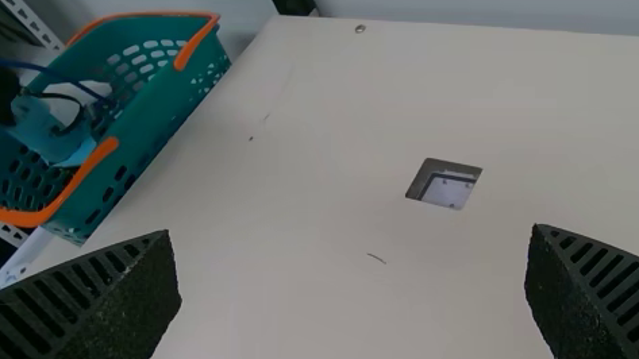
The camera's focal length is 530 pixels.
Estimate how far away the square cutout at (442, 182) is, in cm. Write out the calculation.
True span ≈ 5.8 cm
Opposite edges: (416, 176), (472, 190)
Apparent span = √((472 - 416)² + (190 - 176)²) = 58 px
Distance = focal length × true span / apparent span = 530 × 5.8 / 58 = 53.0 cm
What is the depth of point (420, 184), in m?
0.521
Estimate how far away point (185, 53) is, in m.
0.698
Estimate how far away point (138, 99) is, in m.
0.654
